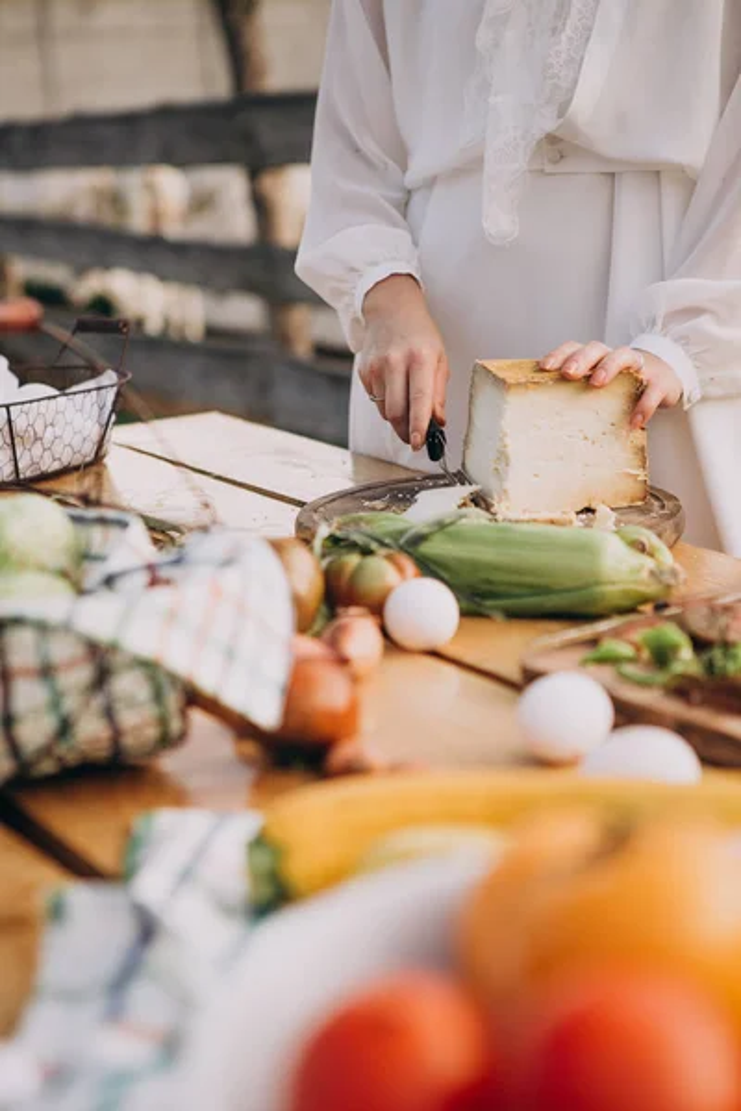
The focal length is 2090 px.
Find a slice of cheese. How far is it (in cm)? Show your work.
Pixel: (552, 441)
Edge pixels: (469, 417), (647, 467)
Apparent span = sqrt((647 - 469)**2 + (467 - 417)**2) = 185 px
Real span ~ 13.8 cm
Depth = focal length * real span / apparent span = 2090 * 13.8 / 185 = 155.9 cm
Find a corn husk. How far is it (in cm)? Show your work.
Pixel: (523, 563)
Edge pixels: (323, 537), (675, 582)
Apparent span = sqrt((675 - 323)**2 + (582 - 537)**2) = 355 px
Real span ~ 21.6 cm
Depth = focal length * real span / apparent span = 2090 * 21.6 / 355 = 127.2 cm
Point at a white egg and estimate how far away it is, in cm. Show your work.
Pixel: (645, 756)
Edge pixels: (588, 756), (699, 761)
Apparent span = sqrt((699 - 588)**2 + (761 - 756)**2) = 111 px
Real span ~ 5.4 cm
Depth = focal length * real span / apparent span = 2090 * 5.4 / 111 = 101.7 cm
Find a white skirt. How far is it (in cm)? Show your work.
Pixel: (554, 308)
Edge pixels: (432, 186), (740, 552)
Apparent span = sqrt((740 - 432)**2 + (552 - 186)**2) = 478 px
Real span ~ 40.1 cm
Depth = focal length * real span / apparent span = 2090 * 40.1 / 478 = 175.3 cm
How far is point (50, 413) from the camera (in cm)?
161.6
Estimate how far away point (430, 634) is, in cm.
121.8
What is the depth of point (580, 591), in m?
1.258
